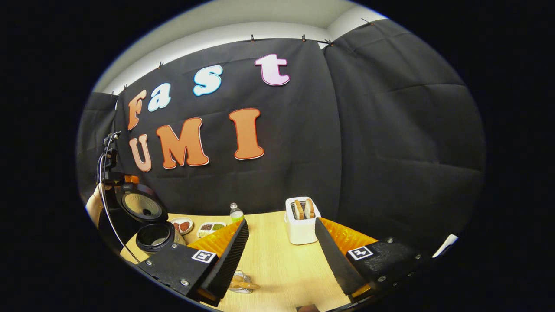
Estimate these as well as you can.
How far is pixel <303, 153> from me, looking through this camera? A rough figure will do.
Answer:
The distance between the lens and pixel <303, 153> is 77 cm.
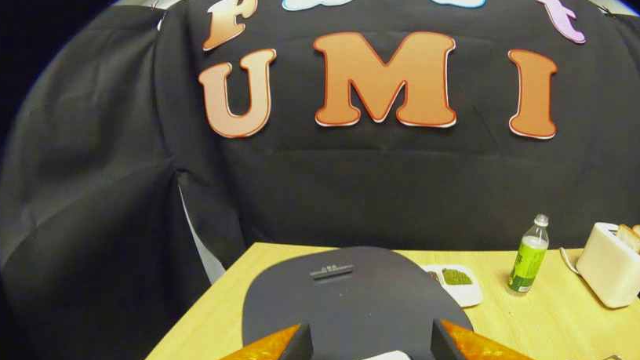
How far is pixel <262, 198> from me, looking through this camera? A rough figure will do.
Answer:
The distance between the lens and pixel <262, 198> is 83 cm.
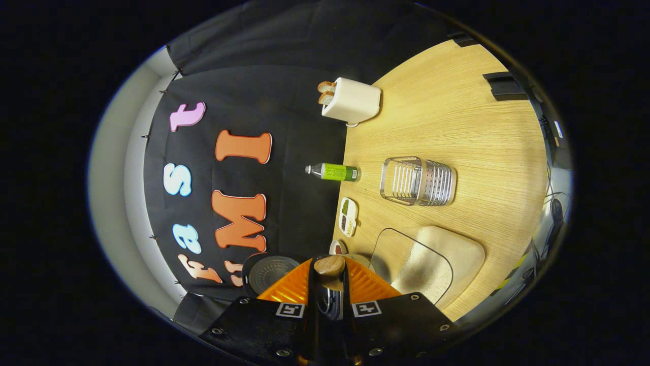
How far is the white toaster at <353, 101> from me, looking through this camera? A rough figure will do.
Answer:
The distance between the lens and the white toaster at <353, 101> is 42 cm.
